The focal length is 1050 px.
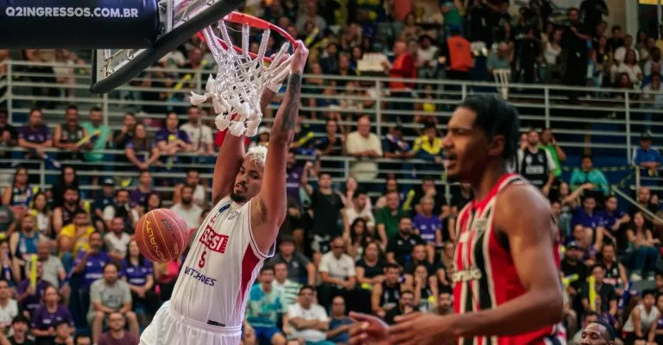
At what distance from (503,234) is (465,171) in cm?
30

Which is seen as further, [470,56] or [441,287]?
[470,56]

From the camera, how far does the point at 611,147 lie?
1823 centimetres

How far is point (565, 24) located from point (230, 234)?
14542mm

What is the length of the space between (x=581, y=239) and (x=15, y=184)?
25.5 feet

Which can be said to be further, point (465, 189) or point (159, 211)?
point (465, 189)

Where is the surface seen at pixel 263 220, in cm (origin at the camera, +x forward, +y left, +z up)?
(618, 40, -28)

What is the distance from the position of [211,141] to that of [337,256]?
9.07ft

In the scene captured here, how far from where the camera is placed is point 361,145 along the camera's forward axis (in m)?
15.7

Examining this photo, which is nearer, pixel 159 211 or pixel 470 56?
pixel 159 211

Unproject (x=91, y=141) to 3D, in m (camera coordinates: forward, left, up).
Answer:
(14.68, 3.36, 0.44)

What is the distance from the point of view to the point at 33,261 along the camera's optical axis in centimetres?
1249

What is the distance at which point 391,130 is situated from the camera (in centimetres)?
1650

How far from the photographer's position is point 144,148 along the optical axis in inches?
584

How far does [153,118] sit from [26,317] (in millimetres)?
4741

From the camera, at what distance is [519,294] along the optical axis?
3.64 metres

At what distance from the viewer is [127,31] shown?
624 centimetres

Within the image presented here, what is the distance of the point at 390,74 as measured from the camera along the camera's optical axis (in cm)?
1728

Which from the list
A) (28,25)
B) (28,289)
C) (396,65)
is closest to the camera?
(28,25)

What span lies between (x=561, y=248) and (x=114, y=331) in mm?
6296

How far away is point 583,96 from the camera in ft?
62.1

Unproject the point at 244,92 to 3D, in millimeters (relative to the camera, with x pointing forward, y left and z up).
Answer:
(6816, 563, 518)

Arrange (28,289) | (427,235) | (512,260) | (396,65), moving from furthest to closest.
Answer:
(396,65) → (427,235) → (28,289) → (512,260)
